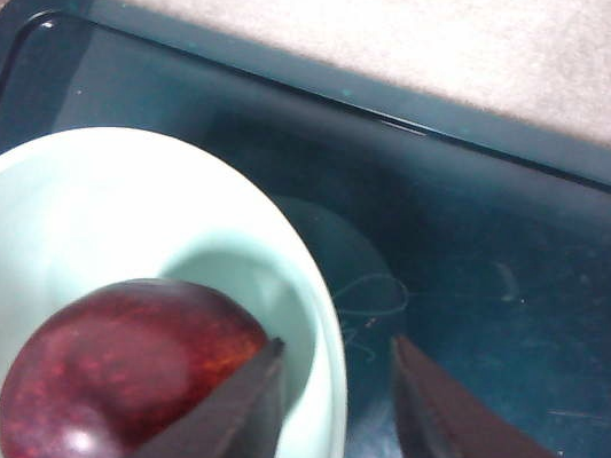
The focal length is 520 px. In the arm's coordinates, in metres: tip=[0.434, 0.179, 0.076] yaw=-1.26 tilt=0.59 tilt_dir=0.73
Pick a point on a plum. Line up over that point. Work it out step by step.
Plum: pixel (122, 383)
Where the gripper would land: (340, 354)
Offset right in the picture ≈ -0.039 m
Offset up in the picture ≈ -0.004 m
Picture right, in the arm's axes = (cos(yaw), sin(yaw)) = (cos(-1.26), sin(-1.26)) = (0.306, -0.952)
Picture up, in the arm's axes = (-sin(yaw), cos(yaw)) = (0.952, 0.306)
Move = offset right × picture right + offset up × picture up = -0.039 × (0.306, -0.952) + (-0.004) × (0.952, 0.306) = (-0.016, 0.036) m
Target = tip + move = (0.434, 0.179) + (-0.016, 0.036) = (0.418, 0.215) m
Length of the move = √((-0.016)² + 0.036²) = 0.039 m
Lined up before moving (within 0.02 m)? 0.039 ≥ 0.02, so no
